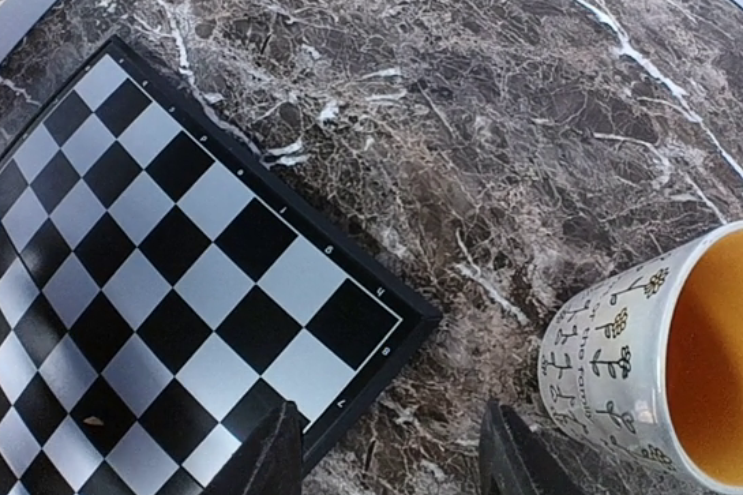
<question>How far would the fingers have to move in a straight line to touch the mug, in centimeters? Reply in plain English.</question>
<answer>The gap between the jaw tips and the mug is about 15.8 cm.</answer>
